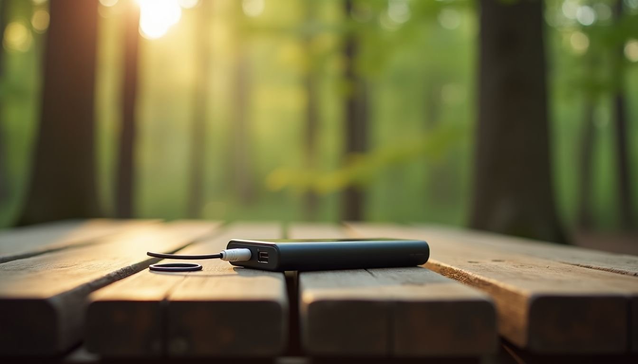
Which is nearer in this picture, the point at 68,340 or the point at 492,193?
the point at 68,340

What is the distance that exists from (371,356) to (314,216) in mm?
17061

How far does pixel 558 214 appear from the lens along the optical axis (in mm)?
5176

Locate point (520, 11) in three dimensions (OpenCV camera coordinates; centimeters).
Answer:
(198, -168, 534)

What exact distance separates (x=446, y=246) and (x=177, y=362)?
157 centimetres

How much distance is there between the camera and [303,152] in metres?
20.9

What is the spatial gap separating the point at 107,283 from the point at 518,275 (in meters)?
1.06

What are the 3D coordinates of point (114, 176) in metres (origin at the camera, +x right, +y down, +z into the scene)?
(-3.46, -0.09, 9.19)

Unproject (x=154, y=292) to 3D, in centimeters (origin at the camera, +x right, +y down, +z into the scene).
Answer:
(-34, 23, 113)

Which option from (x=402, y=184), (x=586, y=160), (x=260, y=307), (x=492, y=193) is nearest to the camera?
(x=260, y=307)

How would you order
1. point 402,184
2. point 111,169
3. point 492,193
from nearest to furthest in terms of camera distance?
point 492,193 → point 111,169 → point 402,184

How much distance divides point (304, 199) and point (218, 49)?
22.4ft

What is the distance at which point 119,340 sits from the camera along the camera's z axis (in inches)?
41.3

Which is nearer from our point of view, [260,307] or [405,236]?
[260,307]

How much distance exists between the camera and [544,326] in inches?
42.6

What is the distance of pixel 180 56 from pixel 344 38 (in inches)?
728

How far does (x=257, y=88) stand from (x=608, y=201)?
1583 cm

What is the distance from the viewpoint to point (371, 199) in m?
24.0

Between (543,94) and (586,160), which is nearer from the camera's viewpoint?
(543,94)

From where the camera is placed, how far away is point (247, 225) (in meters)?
4.28

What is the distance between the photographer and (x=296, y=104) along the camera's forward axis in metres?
23.4

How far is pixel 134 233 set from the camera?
326cm

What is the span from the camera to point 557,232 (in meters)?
4.97
